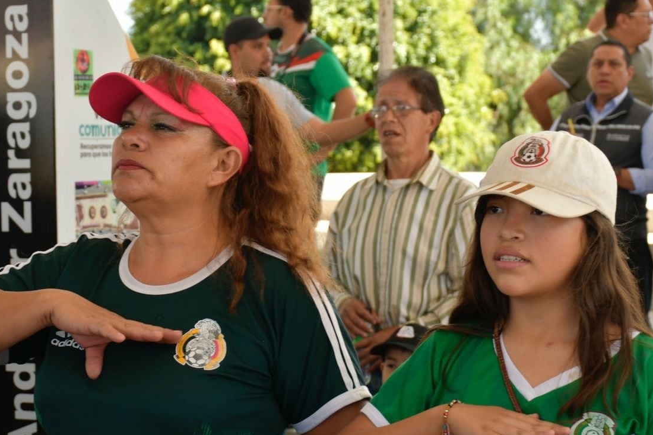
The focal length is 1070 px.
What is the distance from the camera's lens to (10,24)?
4176mm

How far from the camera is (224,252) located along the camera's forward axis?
231cm

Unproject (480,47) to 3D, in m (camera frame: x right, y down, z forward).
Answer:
(2.92, -3.23, 20.34)

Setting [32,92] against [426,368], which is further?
[32,92]

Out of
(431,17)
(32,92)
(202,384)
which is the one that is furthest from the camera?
(431,17)

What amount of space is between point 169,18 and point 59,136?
1540cm

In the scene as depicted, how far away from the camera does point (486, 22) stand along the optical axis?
25223 mm

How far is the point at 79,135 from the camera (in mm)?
4279

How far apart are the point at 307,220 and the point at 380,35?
16.1ft

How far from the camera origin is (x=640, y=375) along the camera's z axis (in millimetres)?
2050

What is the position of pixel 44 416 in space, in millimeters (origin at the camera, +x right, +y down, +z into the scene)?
(-580, 409, 2187)

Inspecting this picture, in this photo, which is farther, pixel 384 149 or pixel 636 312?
pixel 384 149

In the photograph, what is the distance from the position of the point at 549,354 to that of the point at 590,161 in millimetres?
398

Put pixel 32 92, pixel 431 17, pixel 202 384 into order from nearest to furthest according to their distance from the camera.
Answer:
pixel 202 384 < pixel 32 92 < pixel 431 17

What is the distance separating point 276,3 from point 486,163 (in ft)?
45.7

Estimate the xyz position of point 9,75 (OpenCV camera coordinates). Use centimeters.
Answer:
(-124, -56, 419)

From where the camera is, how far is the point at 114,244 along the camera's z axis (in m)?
2.40

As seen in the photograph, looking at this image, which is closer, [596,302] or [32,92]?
[596,302]

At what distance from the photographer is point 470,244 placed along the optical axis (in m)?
2.39

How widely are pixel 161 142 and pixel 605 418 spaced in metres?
1.08

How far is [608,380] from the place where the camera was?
2.04 metres

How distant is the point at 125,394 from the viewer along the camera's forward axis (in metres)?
2.10

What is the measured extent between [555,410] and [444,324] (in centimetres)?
32
